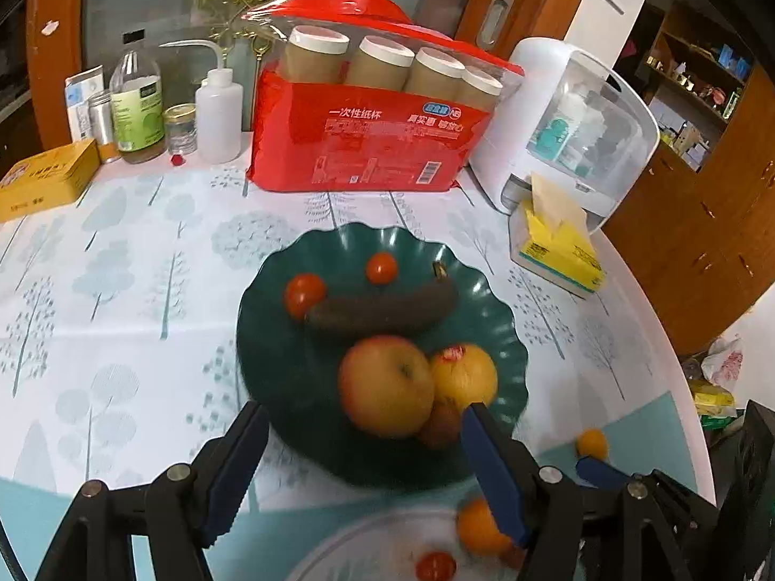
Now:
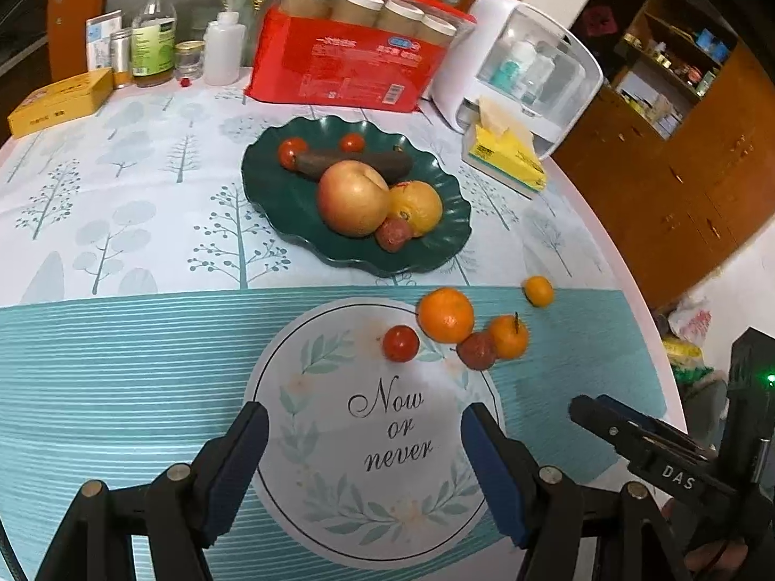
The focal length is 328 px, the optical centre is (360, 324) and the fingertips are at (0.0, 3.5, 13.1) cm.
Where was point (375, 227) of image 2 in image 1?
[414, 430]
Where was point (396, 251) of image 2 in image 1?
[438, 449]
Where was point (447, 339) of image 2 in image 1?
[488, 552]
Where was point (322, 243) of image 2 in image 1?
[347, 450]
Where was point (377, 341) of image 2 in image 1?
[410, 561]
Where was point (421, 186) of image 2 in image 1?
[473, 358]
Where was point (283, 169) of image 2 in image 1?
[293, 321]
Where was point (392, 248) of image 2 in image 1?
[434, 448]
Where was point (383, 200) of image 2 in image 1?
[425, 394]
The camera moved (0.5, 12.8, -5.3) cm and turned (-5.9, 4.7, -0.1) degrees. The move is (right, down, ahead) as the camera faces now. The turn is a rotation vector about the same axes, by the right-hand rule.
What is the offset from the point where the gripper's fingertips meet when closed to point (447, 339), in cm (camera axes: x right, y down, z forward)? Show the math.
Match in image 1: (488, 552)
Lens distortion: too large to triangulate
Estimated depth ~ 24.7 cm
Right of the camera ~ 6.7 cm
Down from the camera ~ 1.2 cm
Offset = (right, down, depth) - fingertips = (6.7, 1.2, 24.7) - (0.0, 3.5, 13.1) = (6.7, -2.3, 11.6) cm
If I closed now, would that point be between the fingertips? no
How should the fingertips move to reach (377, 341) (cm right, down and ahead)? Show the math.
Match in image 1: (410, 561)
Lens distortion: too large to triangulate
Estimated depth ~ 24.9 cm
Right of the camera = (x - centre x) * depth / focal length = (377 - 360) * 24.9 / 328 = 1.3 cm
Down from the camera = (y - centre y) * depth / focal length = (341 - 324) * 24.9 / 328 = 1.3 cm
Offset = (right, down, depth) - fingertips = (1.3, 1.3, 24.9) - (0.0, 3.5, 13.1) = (1.3, -2.2, 11.8) cm
If I closed now, would that point be between the fingertips? no
